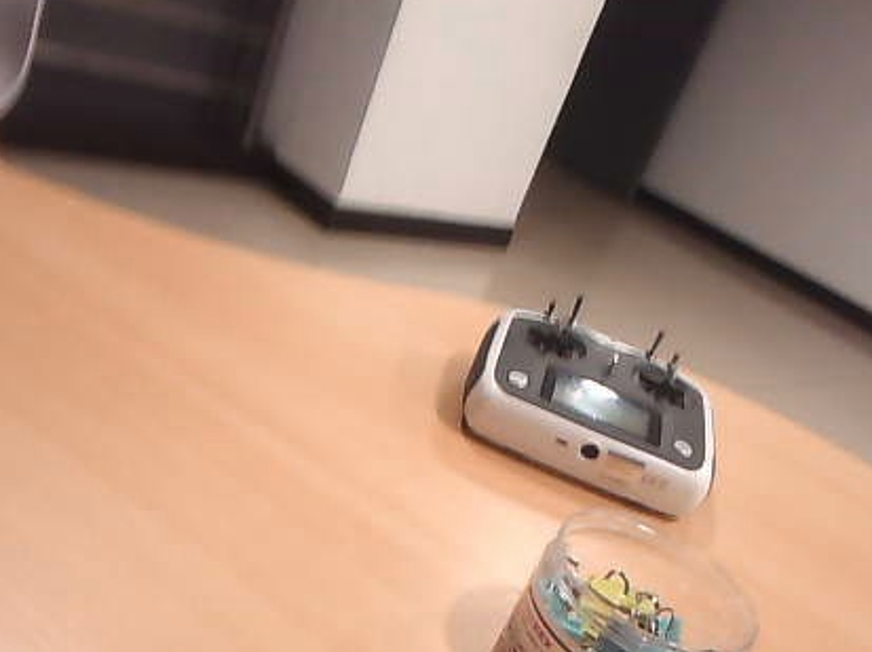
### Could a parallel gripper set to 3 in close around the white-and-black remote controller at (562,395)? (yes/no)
no

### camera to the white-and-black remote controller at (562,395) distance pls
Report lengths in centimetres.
around 63.3 cm

